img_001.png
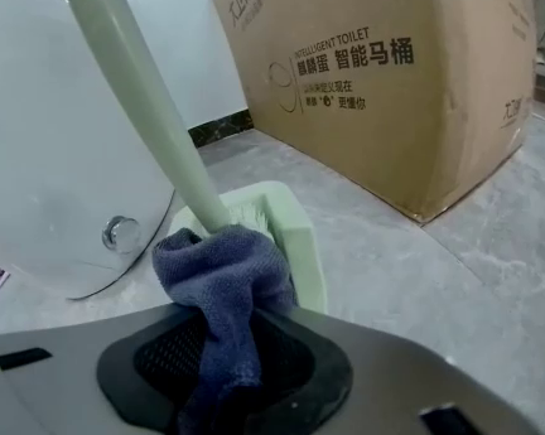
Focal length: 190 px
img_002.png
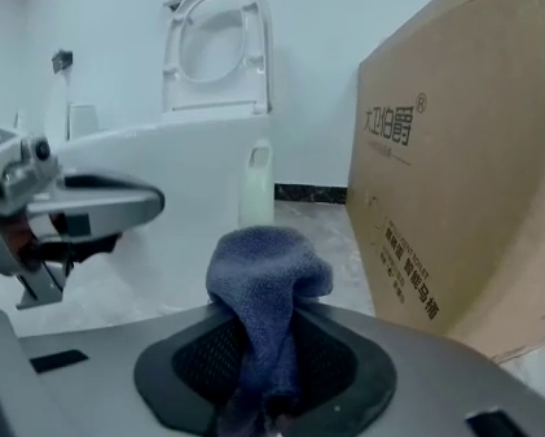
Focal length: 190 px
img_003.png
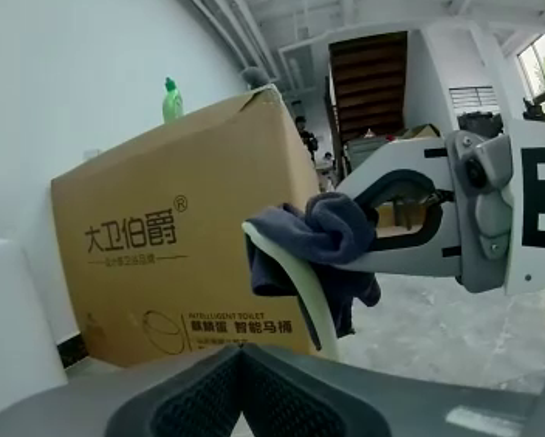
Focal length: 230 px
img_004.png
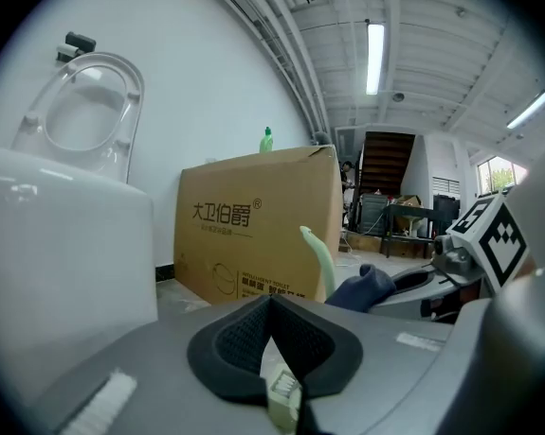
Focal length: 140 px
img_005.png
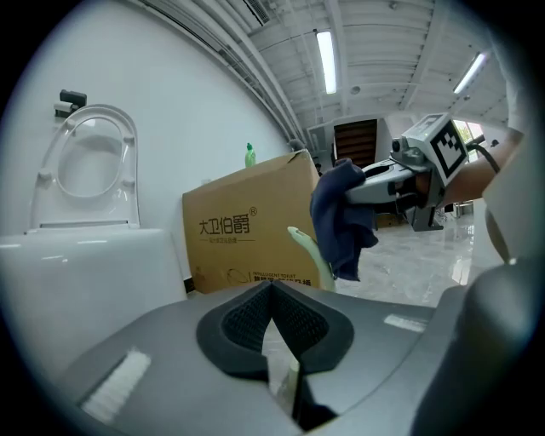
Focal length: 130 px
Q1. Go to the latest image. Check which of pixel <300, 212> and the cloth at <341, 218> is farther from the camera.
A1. pixel <300, 212>

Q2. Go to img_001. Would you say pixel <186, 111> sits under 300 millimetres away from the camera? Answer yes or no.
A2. no

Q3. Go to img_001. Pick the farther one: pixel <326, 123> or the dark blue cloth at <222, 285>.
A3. pixel <326, 123>

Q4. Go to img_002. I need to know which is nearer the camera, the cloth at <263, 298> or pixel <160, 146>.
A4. the cloth at <263, 298>

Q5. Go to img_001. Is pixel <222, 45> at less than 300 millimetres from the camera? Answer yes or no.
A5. no

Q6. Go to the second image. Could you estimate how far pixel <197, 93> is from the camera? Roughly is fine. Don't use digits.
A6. five hundred thirty millimetres

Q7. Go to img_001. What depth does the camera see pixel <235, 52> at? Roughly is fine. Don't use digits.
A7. five hundred sixty-one millimetres

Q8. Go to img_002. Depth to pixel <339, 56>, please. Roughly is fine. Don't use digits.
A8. six hundred thirty-five millimetres

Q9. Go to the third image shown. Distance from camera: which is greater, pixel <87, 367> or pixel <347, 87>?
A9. pixel <347, 87>

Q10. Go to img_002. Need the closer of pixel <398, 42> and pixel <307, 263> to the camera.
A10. pixel <307, 263>

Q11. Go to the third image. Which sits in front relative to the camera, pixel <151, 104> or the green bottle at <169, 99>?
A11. the green bottle at <169, 99>

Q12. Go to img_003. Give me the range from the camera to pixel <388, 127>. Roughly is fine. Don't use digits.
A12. four thousand three hundred nine millimetres

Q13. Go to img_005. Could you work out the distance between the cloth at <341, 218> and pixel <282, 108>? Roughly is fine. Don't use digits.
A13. two thousand seven hundred ninety millimetres

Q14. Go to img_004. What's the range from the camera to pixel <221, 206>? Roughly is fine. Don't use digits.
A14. five hundred thirty-eight millimetres

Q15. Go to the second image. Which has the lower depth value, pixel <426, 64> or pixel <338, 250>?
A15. pixel <426, 64>

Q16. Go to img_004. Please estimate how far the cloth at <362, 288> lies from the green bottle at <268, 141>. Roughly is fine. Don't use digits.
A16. six hundred eighty-four millimetres

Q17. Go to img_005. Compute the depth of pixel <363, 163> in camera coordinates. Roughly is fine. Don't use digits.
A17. three thousand five hundred seventeen millimetres

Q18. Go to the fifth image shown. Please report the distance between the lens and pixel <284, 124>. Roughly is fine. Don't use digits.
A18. two thousand five hundred fourteen millimetres

